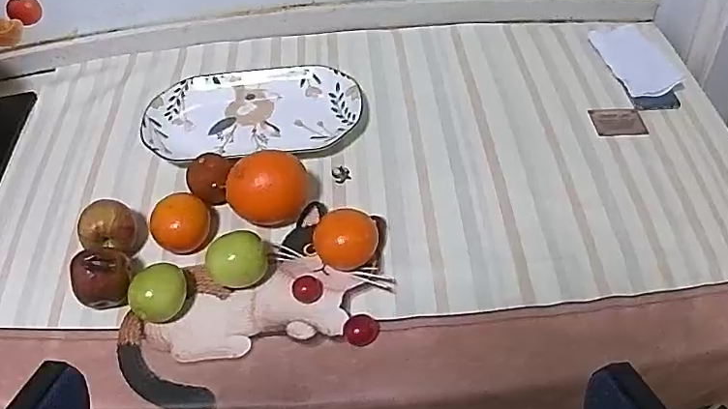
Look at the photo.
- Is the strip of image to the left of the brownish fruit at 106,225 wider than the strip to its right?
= no
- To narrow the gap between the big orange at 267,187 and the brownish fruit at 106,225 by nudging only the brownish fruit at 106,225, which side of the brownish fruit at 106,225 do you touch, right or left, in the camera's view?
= left
